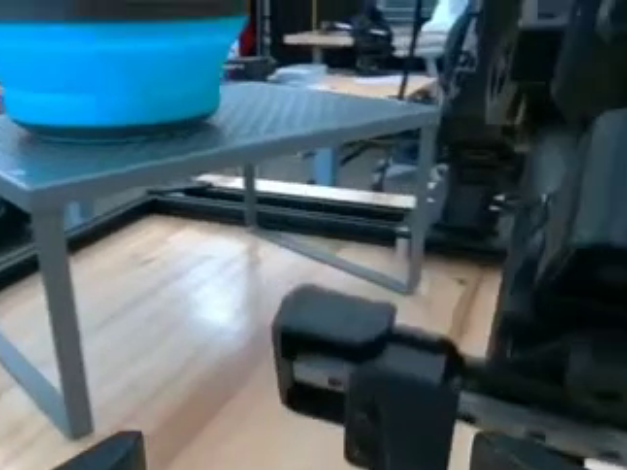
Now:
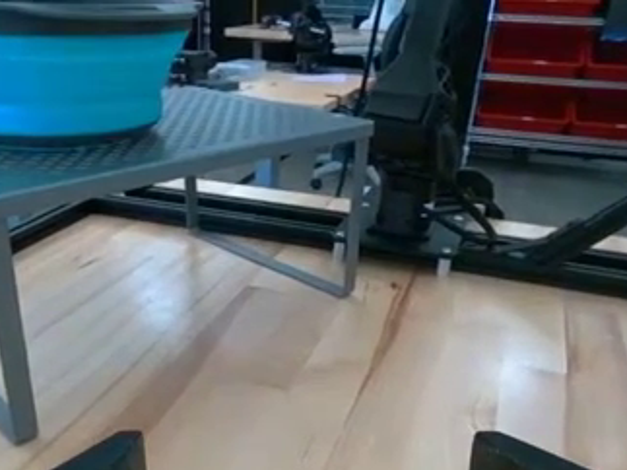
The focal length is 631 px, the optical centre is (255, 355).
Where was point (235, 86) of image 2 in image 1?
[295, 86]
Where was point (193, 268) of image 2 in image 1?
[252, 266]
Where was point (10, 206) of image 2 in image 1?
[66, 193]
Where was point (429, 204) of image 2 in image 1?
[500, 197]
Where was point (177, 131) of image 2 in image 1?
[236, 121]
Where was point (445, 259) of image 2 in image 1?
[515, 253]
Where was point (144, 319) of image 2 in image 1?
[201, 316]
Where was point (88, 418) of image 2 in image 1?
[143, 414]
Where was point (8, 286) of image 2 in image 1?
[64, 279]
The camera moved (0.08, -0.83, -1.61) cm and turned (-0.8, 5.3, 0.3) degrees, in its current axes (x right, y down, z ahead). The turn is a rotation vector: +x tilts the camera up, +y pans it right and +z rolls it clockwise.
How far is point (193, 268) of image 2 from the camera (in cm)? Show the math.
In image 1: (252, 266)
Lens distortion: small
Corrected for the turn = (252, 266) rotated by (0.8, -5.3, -0.3) degrees = (193, 257)
Shift in y = 257 - 268 = -11 px
Pixels from centre = 257 - 355 = -98 px
Depth = (focal length * move down - pixels from centre * move ahead) / shift = (631 * (-0.83) - (-98) * (-1.61)) / (-11) = (-523.73 - 157.78) / (-11) = -681.51 / (-11) = 62.0 cm
